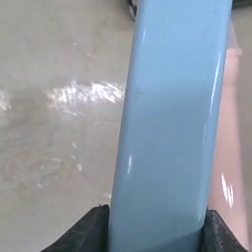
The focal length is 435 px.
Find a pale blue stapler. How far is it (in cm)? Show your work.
Location: (169, 97)
Opposite edges: (122, 123), (215, 135)
Size in the image = sqrt((215 - 122)**2 + (135 - 123)**2) = 94 px
Actual size ~ 2.7 cm
Distance from the camera = focal length * actual size / size in the image = 435 * 2.7 / 94 = 12.5 cm
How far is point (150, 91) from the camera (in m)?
0.121
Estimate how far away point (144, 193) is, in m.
0.120
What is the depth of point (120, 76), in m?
0.323
